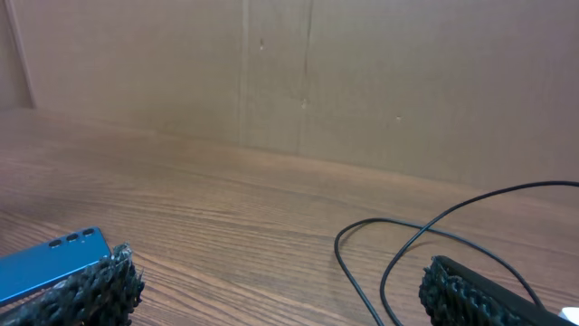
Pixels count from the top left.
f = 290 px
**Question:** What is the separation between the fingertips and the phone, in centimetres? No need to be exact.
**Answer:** 36 cm

